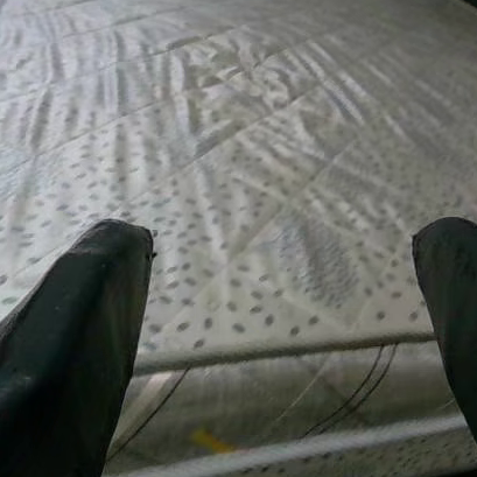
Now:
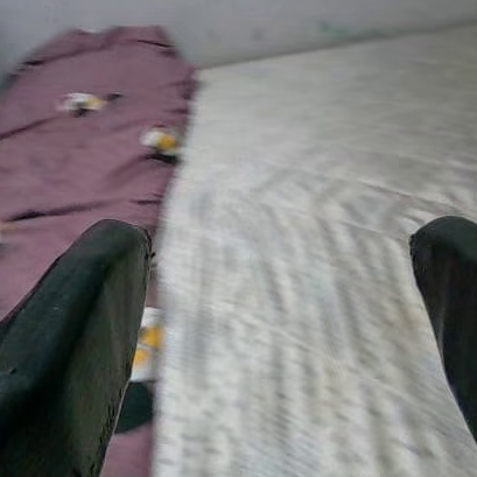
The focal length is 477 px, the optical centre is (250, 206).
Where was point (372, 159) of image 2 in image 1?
[178, 10]
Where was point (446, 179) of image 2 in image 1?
[234, 35]
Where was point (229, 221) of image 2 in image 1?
[26, 15]
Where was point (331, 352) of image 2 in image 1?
[99, 106]
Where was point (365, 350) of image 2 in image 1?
[129, 109]
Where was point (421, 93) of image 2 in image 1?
out of view
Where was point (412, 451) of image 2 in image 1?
[146, 160]
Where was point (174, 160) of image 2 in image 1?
out of view
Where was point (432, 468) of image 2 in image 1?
[158, 169]
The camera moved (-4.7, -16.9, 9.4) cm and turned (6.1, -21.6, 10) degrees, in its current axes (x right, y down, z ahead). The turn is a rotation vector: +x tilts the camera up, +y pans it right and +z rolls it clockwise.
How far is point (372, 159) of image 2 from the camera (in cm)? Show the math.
Match in image 1: (178, 10)
Lens distortion: small
With the camera's turn undone = (178, 10) rotated by (-6.1, 21.6, -10) degrees = (331, 66)
Disparity in y = 66 - 159 = -93 px
Pixels from centre = 66 - 206 = -140 px
Depth = (focal length * move down - pixels from centre * move ahead) / disparity = (477 * (-16.9) - (-140) * 9.4) / (-93) = (-8061.3 - (-1316)) / (-93) = -6745.3 / (-93) = 72.5 cm
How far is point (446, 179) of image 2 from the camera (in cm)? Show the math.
Match in image 1: (234, 35)
Lens distortion: small
With the camera's turn undone = (234, 35) rotated by (-6.1, 21.6, -10) degrees = (391, 73)
Disparity in y = 73 - 179 = -106 px
Pixels from centre = 73 - 206 = -133 px
Depth = (focal length * move down - pixels from centre * move ahead) / disparity = (477 * (-16.9) - (-133) * 9.4) / (-106) = (-8061.3 - (-1250.2)) / (-106) = -6811.1 / (-106) = 64.3 cm
